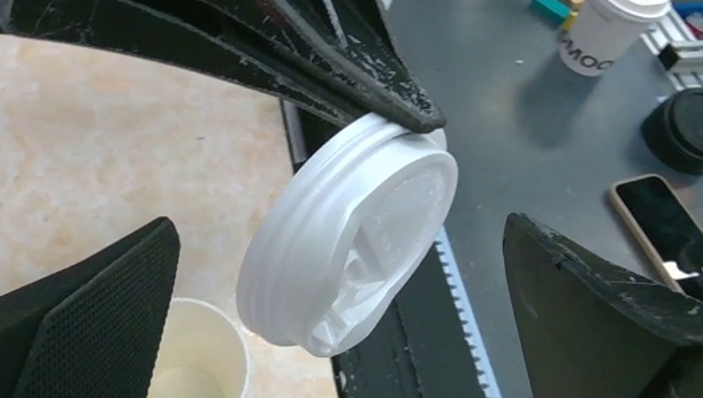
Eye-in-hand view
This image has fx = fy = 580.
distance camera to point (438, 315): 516 mm
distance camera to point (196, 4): 158 mm
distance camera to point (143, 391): 125 mm
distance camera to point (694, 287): 570 mm
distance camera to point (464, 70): 682 mm
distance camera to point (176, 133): 565 mm
